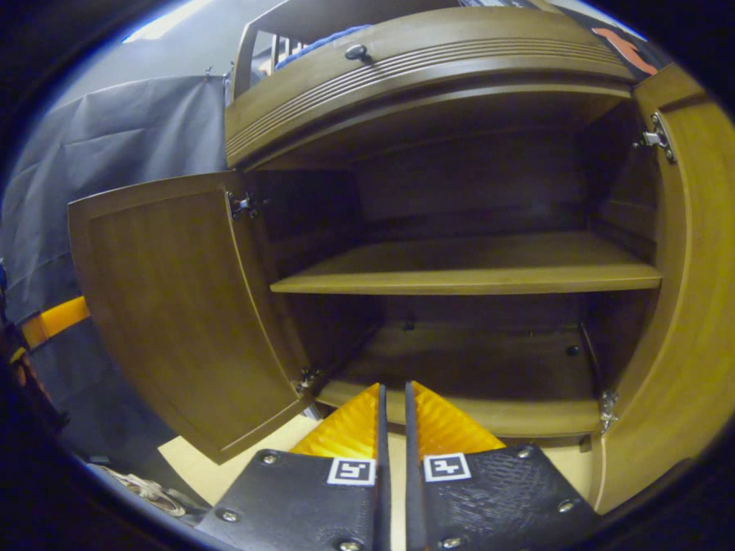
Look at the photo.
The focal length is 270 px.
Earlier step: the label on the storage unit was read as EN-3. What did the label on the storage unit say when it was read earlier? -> The label was read as EN-3.
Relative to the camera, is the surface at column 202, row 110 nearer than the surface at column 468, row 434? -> Nope.
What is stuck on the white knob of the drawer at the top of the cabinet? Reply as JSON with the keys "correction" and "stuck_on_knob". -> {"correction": "The drawer knob is dark, not white.", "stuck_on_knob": null}
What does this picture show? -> A gripper with two orange-backed fingers is in front of a brown wooden cabinet whose interior, divided by a shelf, looks empty.
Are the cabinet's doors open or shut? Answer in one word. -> Open
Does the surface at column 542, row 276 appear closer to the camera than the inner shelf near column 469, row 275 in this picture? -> Yep.
